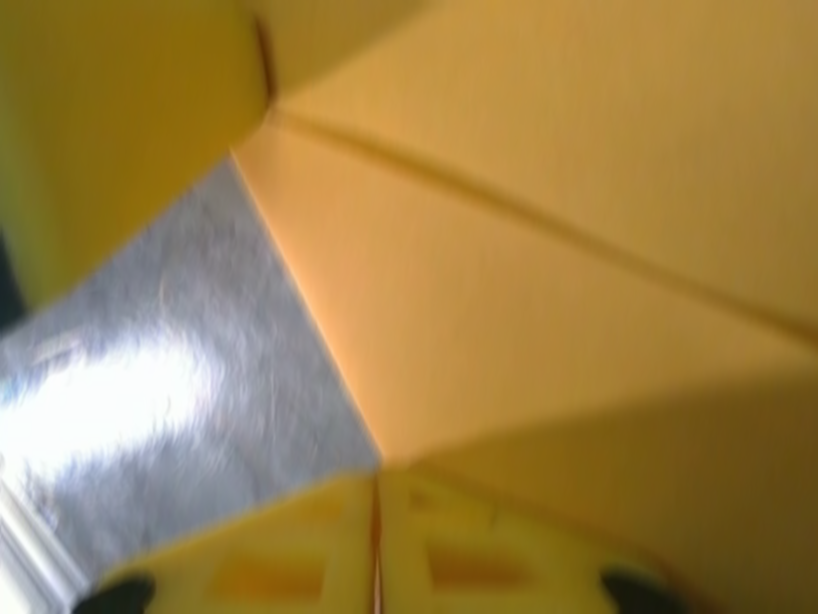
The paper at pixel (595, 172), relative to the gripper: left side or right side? Right, judging by the image.
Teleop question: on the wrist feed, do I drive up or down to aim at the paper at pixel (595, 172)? That's a move up.
